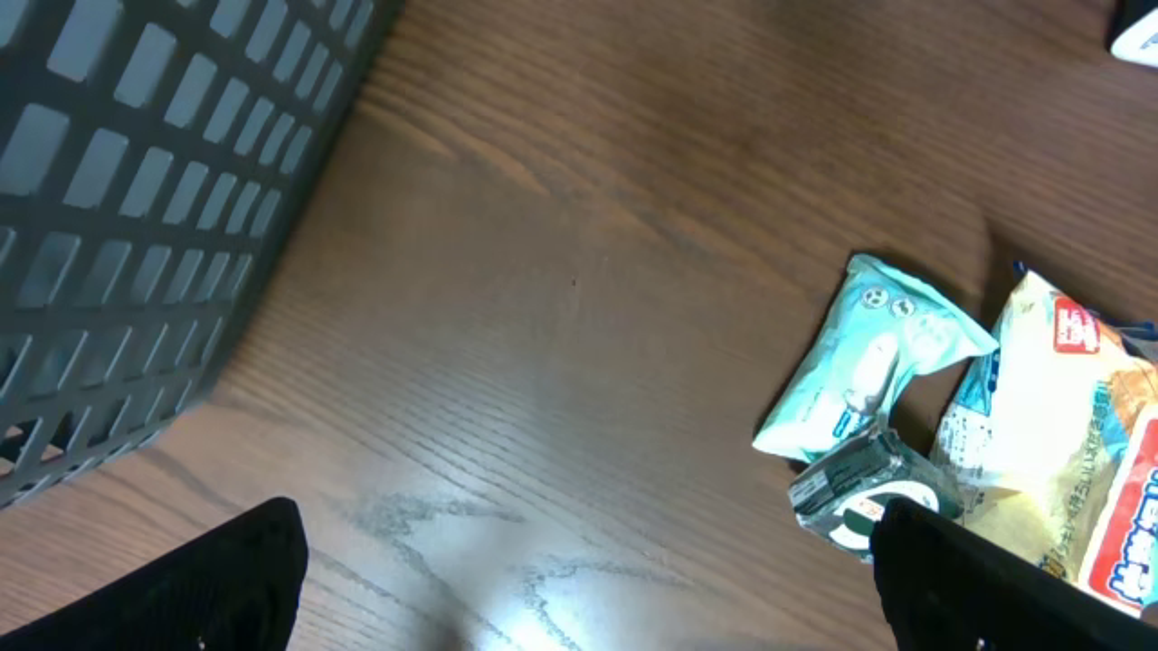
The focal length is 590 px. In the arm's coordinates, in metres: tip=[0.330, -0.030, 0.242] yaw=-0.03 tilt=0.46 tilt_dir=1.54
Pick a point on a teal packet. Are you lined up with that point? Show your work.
Teal packet: at (898, 333)
Where the gripper would land: (580, 386)
Offset right in the picture: about 0.169 m
Offset up in the picture: about 0.033 m
Picture right, in the arm's axes = (cos(yaw), sin(yaw)) = (cos(-0.03), sin(-0.03)) = (1.000, -0.030)
Picture up, in the arm's axes = (-sin(yaw), cos(yaw)) = (0.030, 1.000)
Move = offset right * picture right + offset up * picture up = 0.169 * (1.000, -0.030) + 0.033 * (0.030, 1.000) = (0.170, 0.028) m
Goal = tip + move = (0.330, -0.030) + (0.170, 0.028) = (0.500, -0.002) m
Length of the move = sqrt(0.170^2 + 0.028^2) = 0.172 m
Lined up (within 0.02 m)? 0.172 >= 0.02, so no
